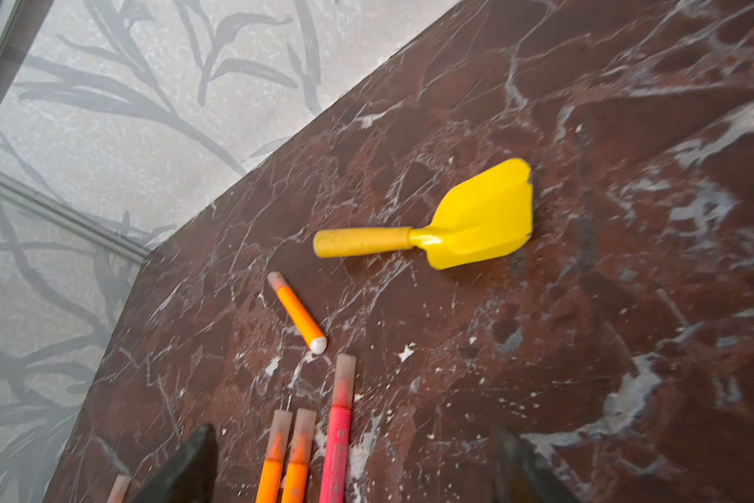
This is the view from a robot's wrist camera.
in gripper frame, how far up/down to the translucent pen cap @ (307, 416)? 17.3 centimetres down
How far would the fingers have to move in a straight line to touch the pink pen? Roughly 19.2 centimetres
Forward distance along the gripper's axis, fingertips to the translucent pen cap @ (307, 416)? Roughly 14.1 centimetres
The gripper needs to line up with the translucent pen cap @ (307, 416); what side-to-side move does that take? 2.9 centimetres to the left
